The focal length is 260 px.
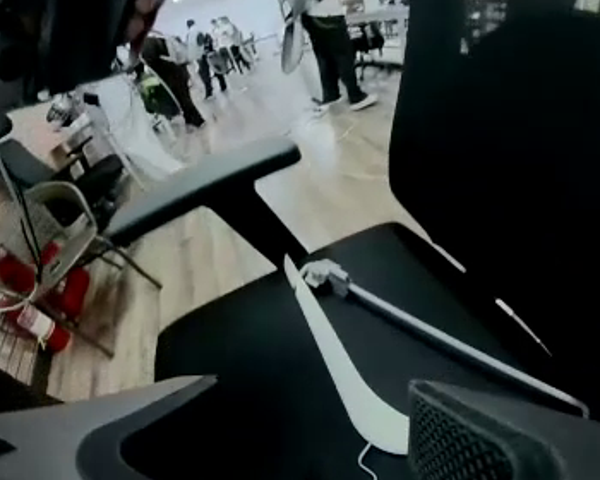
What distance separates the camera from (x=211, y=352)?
324 millimetres

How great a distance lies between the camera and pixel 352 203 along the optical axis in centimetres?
122.5

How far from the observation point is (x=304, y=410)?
0.242 metres

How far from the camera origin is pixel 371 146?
1.586 meters

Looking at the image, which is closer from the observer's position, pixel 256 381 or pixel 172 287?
pixel 256 381

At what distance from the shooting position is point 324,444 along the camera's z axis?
0.211 m

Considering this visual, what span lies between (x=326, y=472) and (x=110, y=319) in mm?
1267

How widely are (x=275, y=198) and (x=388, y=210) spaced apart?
23.92 inches

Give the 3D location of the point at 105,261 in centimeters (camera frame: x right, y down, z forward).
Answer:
(-116.0, 11.7, 136.0)

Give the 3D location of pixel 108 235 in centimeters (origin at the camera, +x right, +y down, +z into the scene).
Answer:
(-20.8, -0.6, 25.1)

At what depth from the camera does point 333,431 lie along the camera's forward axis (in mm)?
219

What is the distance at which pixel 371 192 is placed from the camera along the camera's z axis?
49.19 inches

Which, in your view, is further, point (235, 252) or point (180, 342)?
point (235, 252)

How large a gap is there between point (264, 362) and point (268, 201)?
1.178 m

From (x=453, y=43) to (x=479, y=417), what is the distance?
297mm

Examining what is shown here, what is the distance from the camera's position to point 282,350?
300 mm

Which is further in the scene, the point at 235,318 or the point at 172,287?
the point at 172,287
